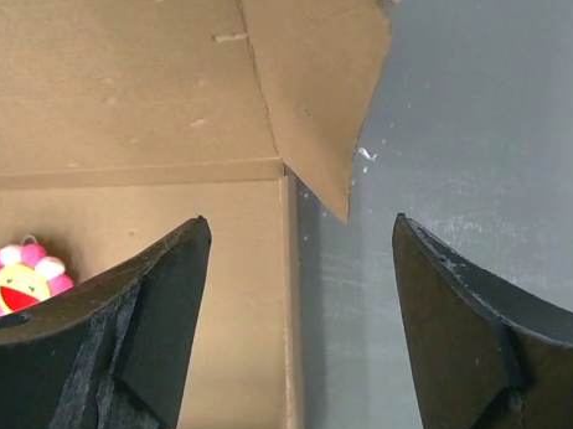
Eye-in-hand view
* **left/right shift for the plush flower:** 18.4cm left
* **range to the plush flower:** 31.2cm
